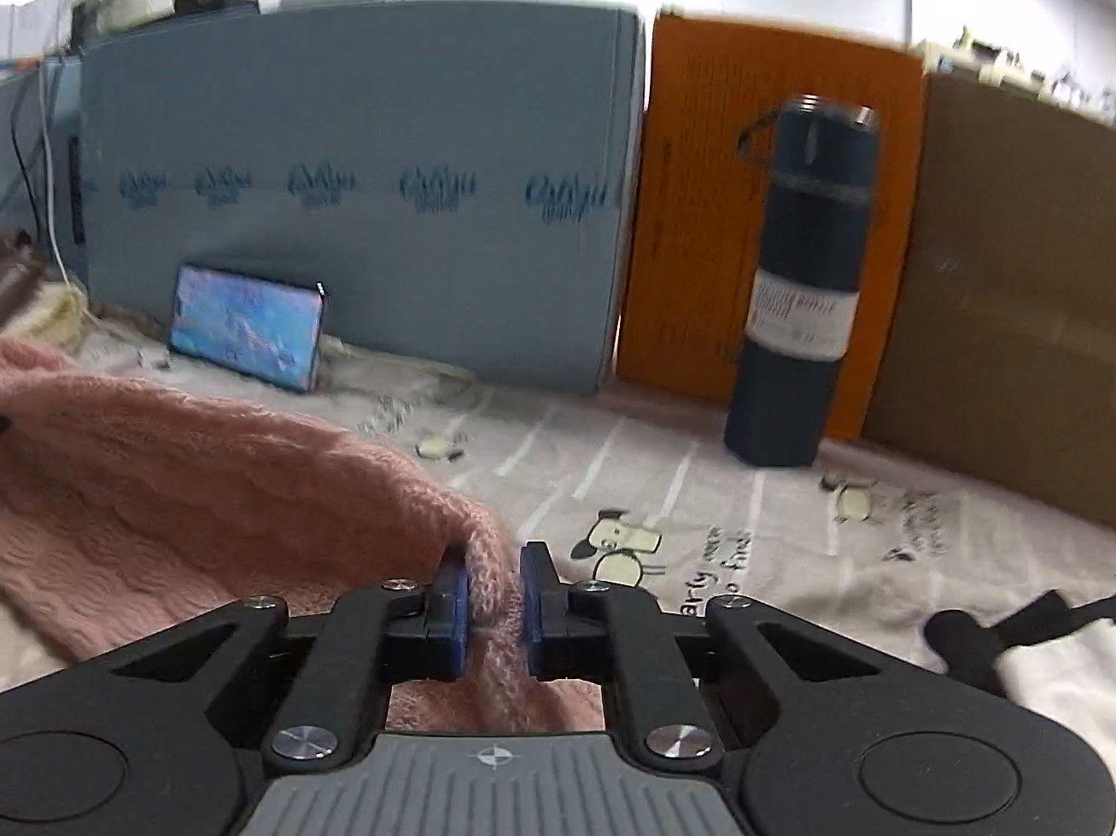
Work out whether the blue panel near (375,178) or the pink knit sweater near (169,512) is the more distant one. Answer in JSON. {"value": "blue panel"}
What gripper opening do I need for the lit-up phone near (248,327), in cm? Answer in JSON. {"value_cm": 6.8}
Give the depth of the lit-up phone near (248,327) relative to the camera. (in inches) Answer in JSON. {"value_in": 16.5}
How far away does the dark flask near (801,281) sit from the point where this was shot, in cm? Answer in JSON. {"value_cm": 30.9}
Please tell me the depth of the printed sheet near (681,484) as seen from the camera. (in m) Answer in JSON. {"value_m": 0.332}
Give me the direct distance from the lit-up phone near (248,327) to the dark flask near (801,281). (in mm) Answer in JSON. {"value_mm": 353}
